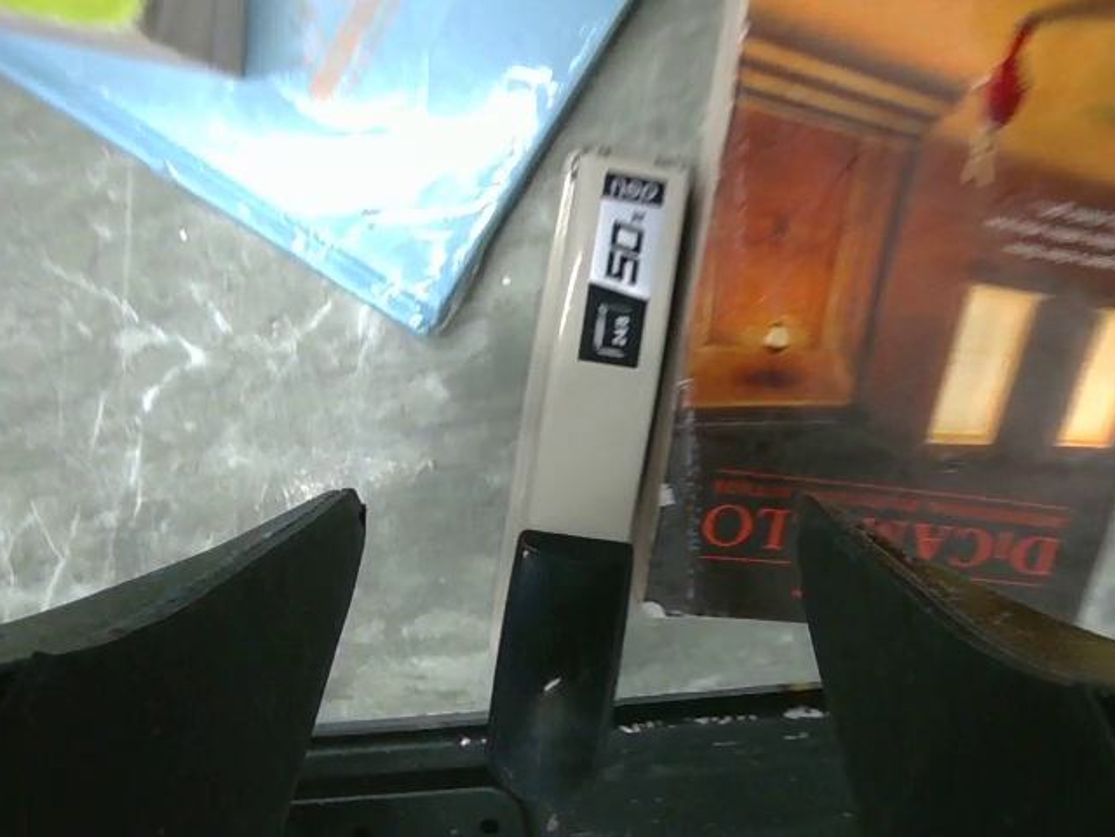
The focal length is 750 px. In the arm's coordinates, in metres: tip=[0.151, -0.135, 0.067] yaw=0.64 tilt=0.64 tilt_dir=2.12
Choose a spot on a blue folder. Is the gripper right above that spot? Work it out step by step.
Blue folder: pixel (366, 164)
Spot straight below the gripper: (575, 489)
Error right in the picture ≈ -0.047 m
Error up in the picture ≈ 0.069 m
Picture right, in the arm's axes = (cos(yaw), sin(yaw)) = (cos(0.64), sin(0.64)) = (0.802, 0.597)
Picture up, in the arm's axes = (-sin(yaw), cos(yaw)) = (-0.597, 0.802)
Move = error right × picture right + error up × picture up = -0.047 × (0.802, 0.597) + 0.069 × (-0.597, 0.802) = (-0.079, 0.027) m
Goal = tip + move = (0.151, -0.135) + (-0.079, 0.027) = (0.072, -0.108) m
Length of the move = √((-0.079)² + 0.027²) = 0.083 m
Lined up (within 0.02 m)? 0.083 ≥ 0.02, so no
